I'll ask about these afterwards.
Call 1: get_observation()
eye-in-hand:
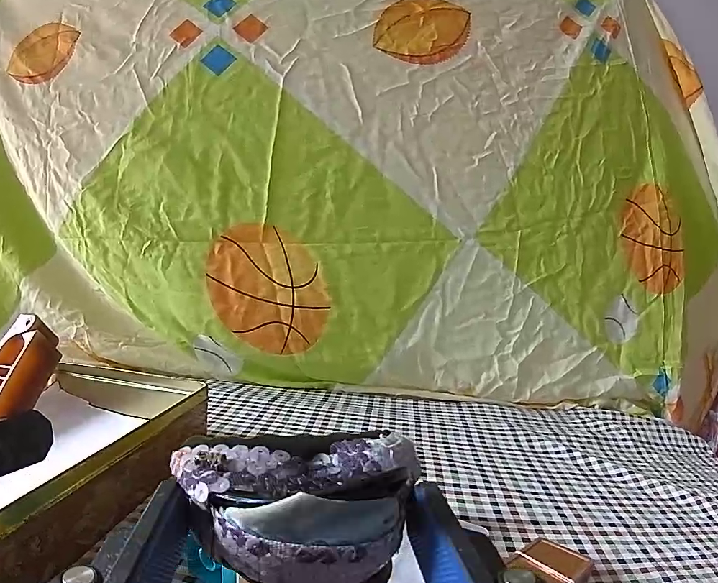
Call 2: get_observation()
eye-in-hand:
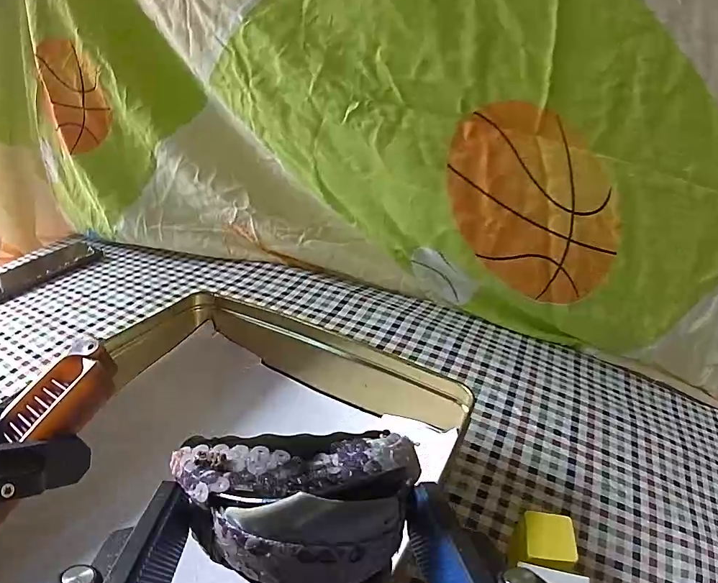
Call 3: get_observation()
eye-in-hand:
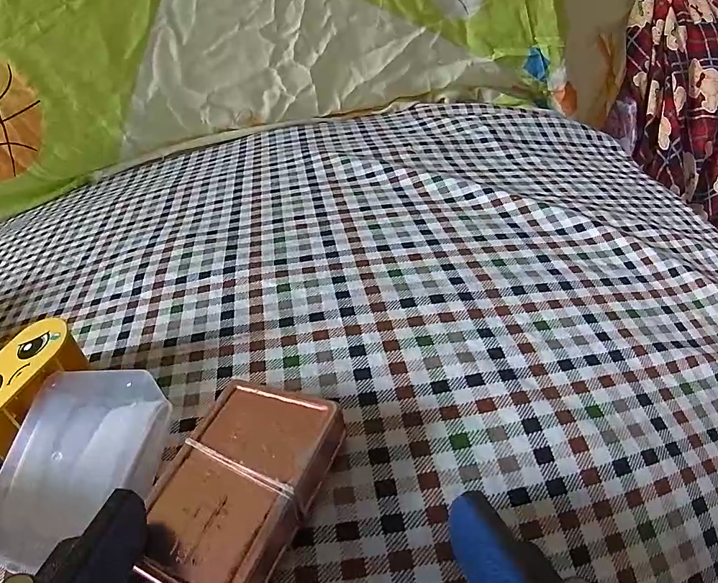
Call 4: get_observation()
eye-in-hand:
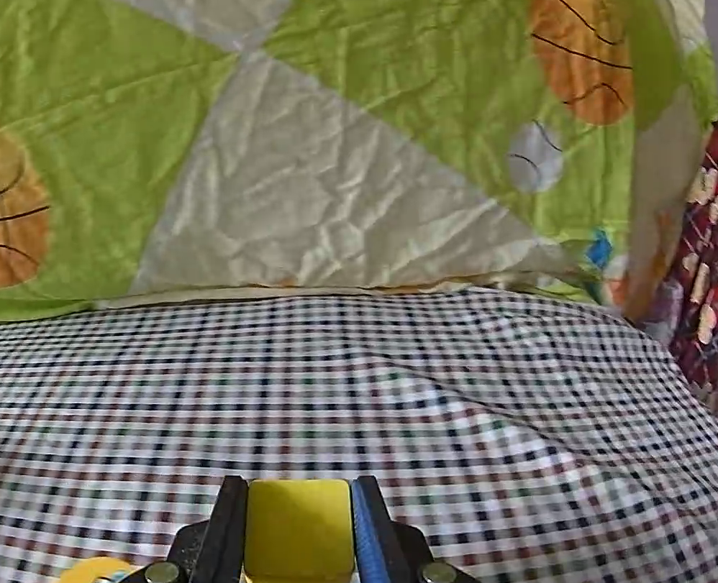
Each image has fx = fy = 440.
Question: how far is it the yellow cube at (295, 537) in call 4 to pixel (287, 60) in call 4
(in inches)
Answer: Close to 12.0 inches.

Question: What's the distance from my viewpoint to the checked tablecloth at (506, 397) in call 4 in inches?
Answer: It's roughly 10.7 inches from the lens.

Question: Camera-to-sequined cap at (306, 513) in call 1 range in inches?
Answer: Close to 3.4 inches.

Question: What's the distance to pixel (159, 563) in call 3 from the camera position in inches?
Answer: The depth is 3.6 inches.

